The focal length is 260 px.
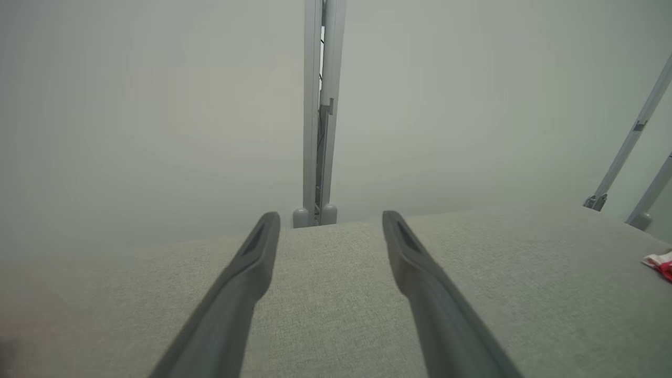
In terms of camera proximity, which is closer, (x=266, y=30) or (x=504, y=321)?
(x=504, y=321)

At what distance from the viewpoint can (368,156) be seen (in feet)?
2.11

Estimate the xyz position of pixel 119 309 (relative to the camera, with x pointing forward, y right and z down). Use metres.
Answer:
(0.228, -0.197, 0.100)

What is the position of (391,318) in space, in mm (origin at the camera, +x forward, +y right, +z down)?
(231, 50, 107)

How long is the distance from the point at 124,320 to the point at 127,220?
44.3cm

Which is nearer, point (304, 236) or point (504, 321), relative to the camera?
point (504, 321)

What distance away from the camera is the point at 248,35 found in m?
0.45

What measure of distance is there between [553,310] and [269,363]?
0.27 meters

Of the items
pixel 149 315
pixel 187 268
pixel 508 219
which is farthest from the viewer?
pixel 508 219

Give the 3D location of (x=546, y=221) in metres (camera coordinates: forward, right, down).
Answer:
(0.429, 0.359, 0.037)

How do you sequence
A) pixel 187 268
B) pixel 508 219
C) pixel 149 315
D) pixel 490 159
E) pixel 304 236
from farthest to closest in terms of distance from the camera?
pixel 490 159, pixel 508 219, pixel 304 236, pixel 187 268, pixel 149 315

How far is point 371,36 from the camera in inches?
20.16

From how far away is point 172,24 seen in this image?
0.42 m

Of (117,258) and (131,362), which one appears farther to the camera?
(117,258)

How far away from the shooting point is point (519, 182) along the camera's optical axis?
794mm

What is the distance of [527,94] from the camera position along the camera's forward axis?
0.65m

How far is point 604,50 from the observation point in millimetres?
632

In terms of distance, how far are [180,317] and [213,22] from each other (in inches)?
18.29

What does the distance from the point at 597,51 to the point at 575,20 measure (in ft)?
0.42

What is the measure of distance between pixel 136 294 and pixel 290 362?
172 mm

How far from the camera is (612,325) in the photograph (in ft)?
0.77

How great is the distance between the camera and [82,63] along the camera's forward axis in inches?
16.11

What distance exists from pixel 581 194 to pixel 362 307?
1077 millimetres
